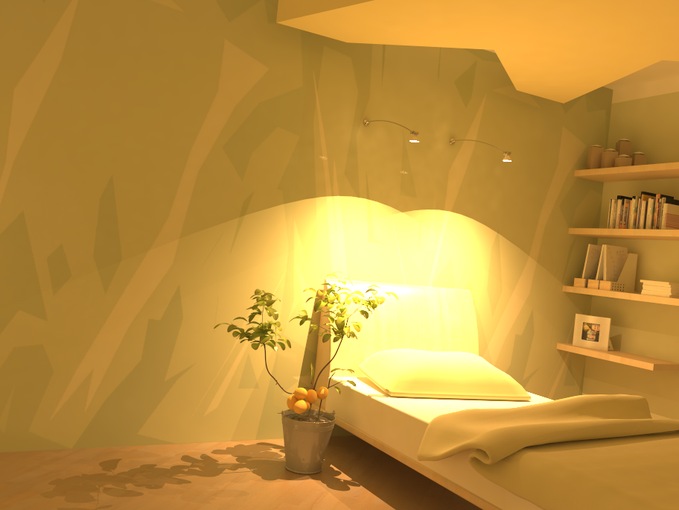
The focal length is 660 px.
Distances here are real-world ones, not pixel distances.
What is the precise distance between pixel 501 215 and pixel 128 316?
2.39 meters

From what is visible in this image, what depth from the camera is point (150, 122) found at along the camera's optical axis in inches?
126

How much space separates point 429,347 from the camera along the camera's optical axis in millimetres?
3817

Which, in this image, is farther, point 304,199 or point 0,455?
point 304,199

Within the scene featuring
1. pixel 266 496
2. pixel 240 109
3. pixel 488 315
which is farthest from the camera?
pixel 488 315

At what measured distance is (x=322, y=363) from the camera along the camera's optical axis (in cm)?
356

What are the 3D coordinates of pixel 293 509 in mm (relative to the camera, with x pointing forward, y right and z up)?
(2636, -183, -1014)

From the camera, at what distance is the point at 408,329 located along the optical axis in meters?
3.77

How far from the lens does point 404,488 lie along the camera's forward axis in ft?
9.89

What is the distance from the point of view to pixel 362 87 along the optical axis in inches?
147

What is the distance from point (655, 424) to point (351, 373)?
1501 millimetres

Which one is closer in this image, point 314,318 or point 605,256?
point 314,318

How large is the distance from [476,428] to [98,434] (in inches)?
70.5

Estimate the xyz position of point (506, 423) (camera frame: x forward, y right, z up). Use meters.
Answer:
(2.64, 0.67, -0.67)

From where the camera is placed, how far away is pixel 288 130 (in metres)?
3.53

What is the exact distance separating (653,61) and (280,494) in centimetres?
274

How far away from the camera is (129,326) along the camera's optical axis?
3.19 metres

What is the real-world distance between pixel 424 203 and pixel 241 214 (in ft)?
3.80

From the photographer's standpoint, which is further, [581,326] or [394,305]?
[581,326]

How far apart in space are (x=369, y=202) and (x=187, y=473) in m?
1.76

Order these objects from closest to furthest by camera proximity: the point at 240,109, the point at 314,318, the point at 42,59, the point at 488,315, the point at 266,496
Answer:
the point at 266,496, the point at 42,59, the point at 240,109, the point at 314,318, the point at 488,315

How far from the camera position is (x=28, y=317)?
298 cm

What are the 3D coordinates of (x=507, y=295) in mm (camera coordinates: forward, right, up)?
(4327, 1102, -266)
